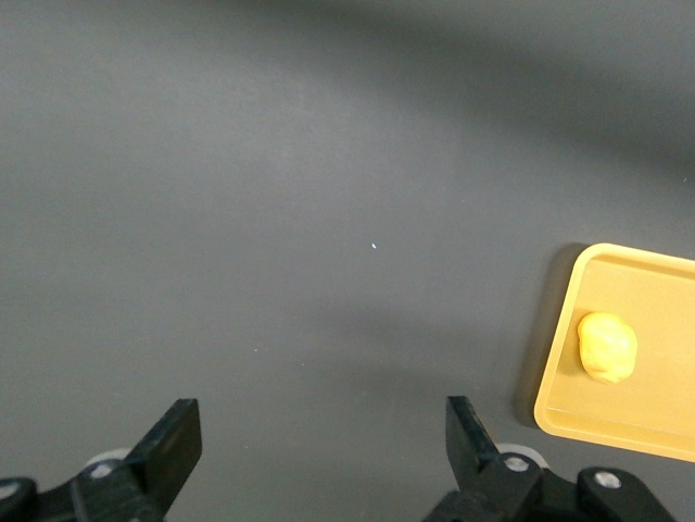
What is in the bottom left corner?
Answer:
It is a black gripper finger.
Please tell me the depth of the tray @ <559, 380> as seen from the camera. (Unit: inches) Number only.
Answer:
22.7
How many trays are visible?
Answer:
One tray.
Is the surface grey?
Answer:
Yes, the surface is grey.
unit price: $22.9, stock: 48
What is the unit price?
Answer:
$22.9
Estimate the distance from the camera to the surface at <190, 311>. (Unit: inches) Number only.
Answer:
22.4
